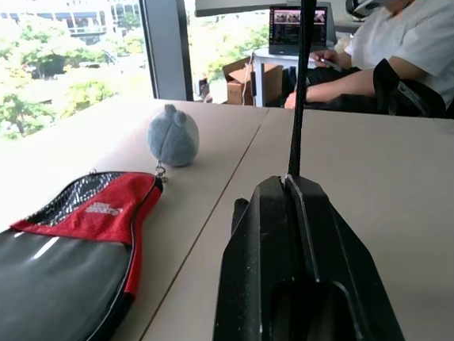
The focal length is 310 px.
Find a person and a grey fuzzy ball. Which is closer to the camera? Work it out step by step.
Person: at (392, 48), depth ~ 87.2 cm
Grey fuzzy ball: at (172, 135), depth ~ 38.4 cm
Compare the depths: 38.4 < 87.2
Closer to the camera: grey fuzzy ball
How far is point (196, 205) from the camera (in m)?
0.348
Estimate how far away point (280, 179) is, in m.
0.093
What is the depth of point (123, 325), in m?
0.228
